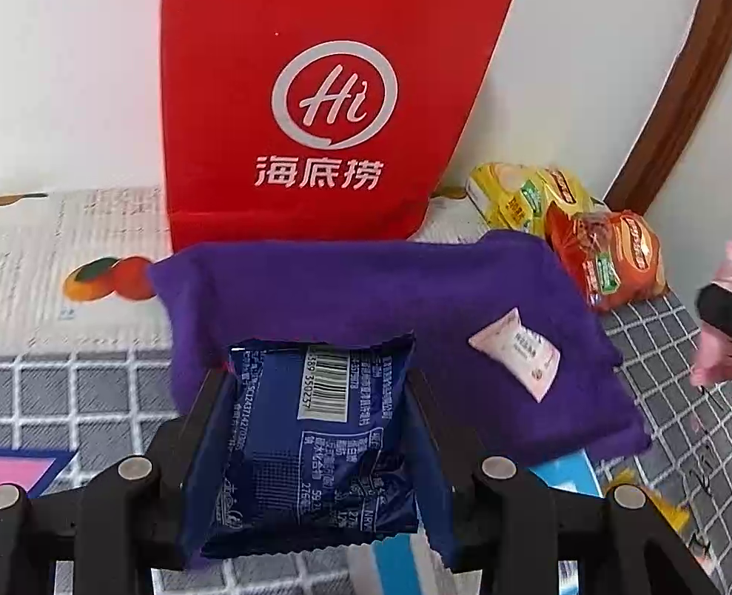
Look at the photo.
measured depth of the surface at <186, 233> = 0.334 m.
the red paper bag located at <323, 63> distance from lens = 0.254 m.
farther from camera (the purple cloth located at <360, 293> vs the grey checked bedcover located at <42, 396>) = The purple cloth.
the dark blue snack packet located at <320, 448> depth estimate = 0.100 m.
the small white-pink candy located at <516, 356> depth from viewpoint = 0.357 m.
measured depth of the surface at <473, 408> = 0.334 m.
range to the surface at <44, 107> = 0.299 m.
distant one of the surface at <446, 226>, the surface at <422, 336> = The surface at <446, 226>.
